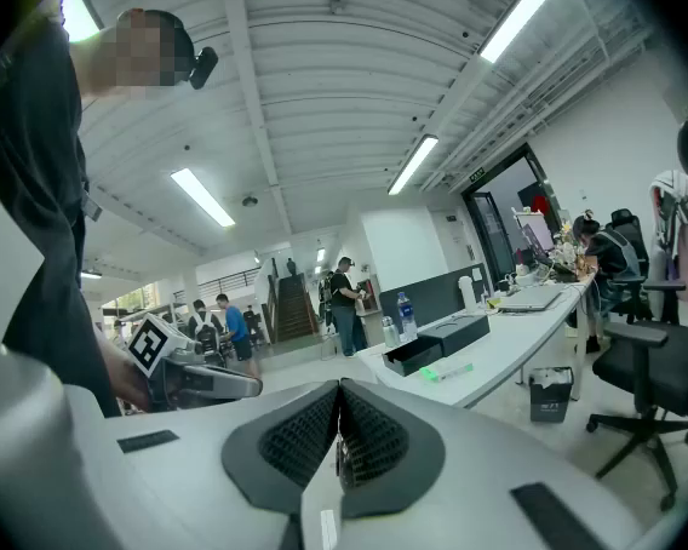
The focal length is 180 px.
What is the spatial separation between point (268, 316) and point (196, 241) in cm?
214.4

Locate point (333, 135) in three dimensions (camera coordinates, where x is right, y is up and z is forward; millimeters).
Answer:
(-118, 1655, 1884)

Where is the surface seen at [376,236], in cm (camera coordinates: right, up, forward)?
(55.1, 65.9, 309.8)

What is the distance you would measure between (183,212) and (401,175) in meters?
3.22

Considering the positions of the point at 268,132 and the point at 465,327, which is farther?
the point at 268,132

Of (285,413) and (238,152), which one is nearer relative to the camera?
(285,413)

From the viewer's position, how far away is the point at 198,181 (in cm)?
138.6

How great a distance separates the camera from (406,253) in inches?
124.26

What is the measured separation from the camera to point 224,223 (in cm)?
223.3

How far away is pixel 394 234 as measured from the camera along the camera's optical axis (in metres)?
3.17

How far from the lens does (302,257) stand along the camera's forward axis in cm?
397.1

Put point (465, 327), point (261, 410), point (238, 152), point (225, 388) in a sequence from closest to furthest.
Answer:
point (261, 410) < point (225, 388) < point (465, 327) < point (238, 152)

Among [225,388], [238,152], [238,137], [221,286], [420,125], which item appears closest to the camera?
[225,388]

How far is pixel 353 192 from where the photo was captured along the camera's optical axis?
316.3 centimetres

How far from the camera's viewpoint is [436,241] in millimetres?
3356

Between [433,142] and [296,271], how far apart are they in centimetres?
334.9

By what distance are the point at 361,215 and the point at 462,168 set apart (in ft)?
7.47

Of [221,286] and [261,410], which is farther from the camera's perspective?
[221,286]

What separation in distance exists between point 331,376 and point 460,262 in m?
3.39

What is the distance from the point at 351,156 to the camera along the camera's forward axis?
2.33 metres

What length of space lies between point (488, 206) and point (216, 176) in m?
5.40

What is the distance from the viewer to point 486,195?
143.91 inches

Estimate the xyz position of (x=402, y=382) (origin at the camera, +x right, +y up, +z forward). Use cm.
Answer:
(16.6, -30.0, 45.2)
